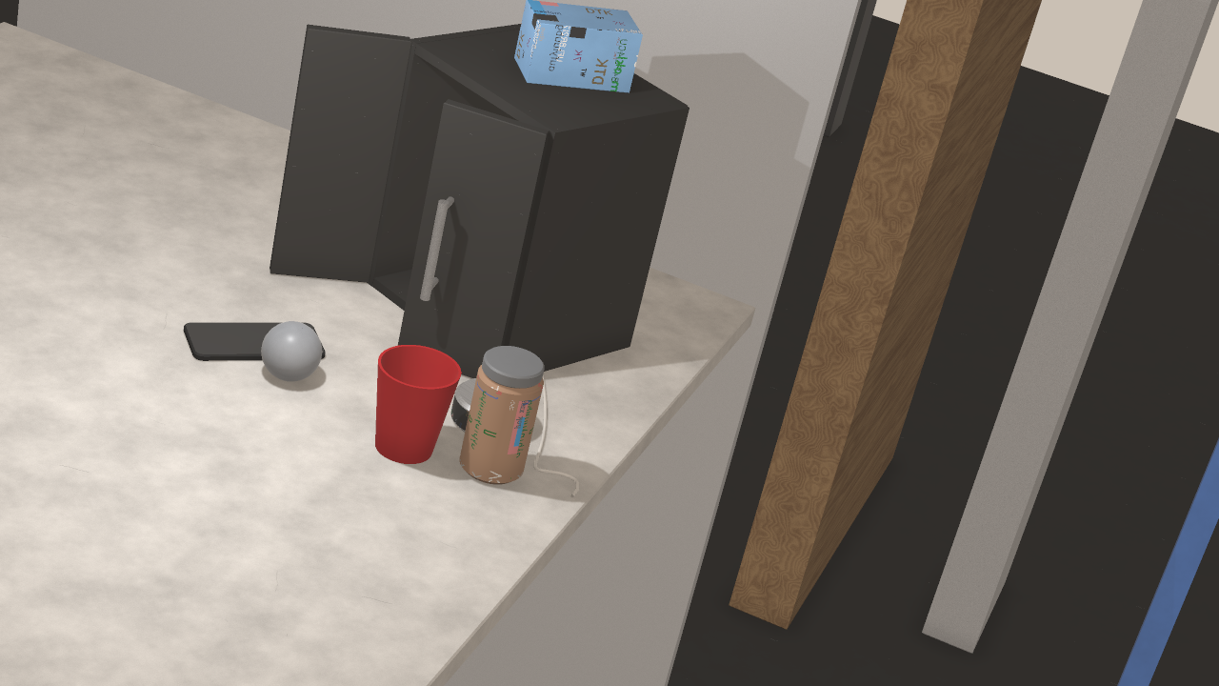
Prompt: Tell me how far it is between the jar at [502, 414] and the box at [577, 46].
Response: About 0.45 meters apart.

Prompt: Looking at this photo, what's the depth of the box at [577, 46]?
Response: 2.44 meters from the camera.

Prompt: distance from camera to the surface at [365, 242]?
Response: Estimated at 2.60 meters.

